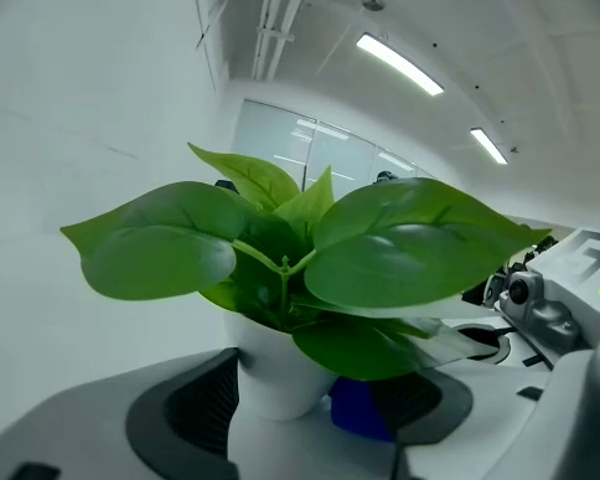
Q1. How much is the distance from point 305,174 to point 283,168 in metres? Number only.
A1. 0.32

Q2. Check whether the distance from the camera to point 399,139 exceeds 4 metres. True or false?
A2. False.

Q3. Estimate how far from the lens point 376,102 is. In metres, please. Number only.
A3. 2.63

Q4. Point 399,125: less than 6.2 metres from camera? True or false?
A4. True.

